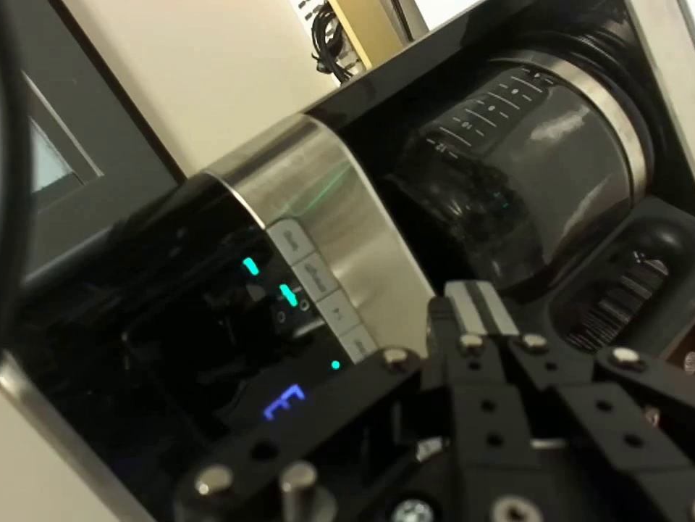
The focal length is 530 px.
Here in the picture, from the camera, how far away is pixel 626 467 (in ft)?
0.263

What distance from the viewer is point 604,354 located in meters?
0.122

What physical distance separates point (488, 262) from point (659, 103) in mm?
129

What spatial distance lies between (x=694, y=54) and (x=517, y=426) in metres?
0.277

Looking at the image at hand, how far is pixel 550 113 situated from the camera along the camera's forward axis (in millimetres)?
270

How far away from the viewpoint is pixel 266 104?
570 millimetres

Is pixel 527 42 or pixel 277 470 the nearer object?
pixel 277 470

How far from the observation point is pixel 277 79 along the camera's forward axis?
0.569m

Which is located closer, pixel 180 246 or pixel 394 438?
pixel 394 438

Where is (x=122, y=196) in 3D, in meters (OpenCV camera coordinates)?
(-0.214, -0.061, 0.521)

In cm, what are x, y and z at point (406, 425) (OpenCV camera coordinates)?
(1.4, 3.8, 12.2)

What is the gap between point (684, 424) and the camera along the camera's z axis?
4.19 inches

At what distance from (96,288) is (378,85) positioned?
0.172 m

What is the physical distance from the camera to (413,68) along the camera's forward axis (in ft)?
0.933

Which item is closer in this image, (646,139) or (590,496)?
(590,496)

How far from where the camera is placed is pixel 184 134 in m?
0.543

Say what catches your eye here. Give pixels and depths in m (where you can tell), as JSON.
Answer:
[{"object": "coffeemaker", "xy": [345, 211], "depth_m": 0.199}, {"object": "glass carafe", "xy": [532, 159]}]

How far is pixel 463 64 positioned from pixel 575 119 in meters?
0.074
